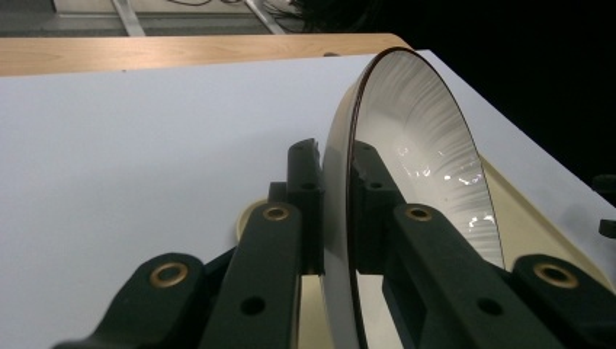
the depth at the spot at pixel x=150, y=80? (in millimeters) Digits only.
360
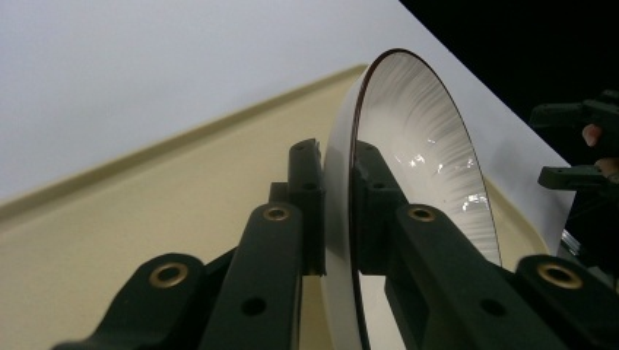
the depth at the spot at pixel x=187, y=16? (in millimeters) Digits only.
279
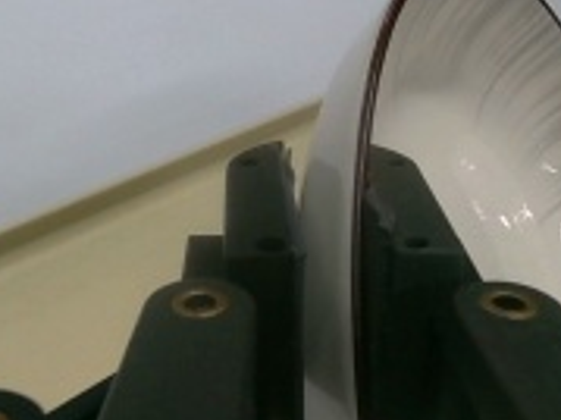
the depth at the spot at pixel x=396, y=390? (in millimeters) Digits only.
87
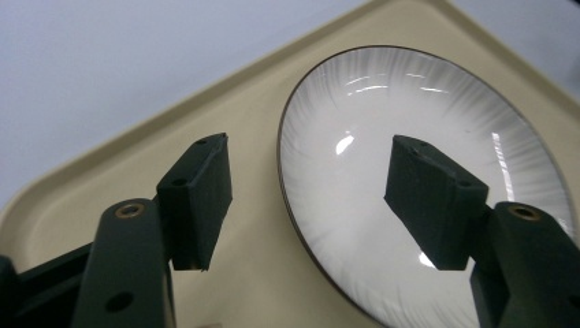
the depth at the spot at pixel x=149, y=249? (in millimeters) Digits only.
60
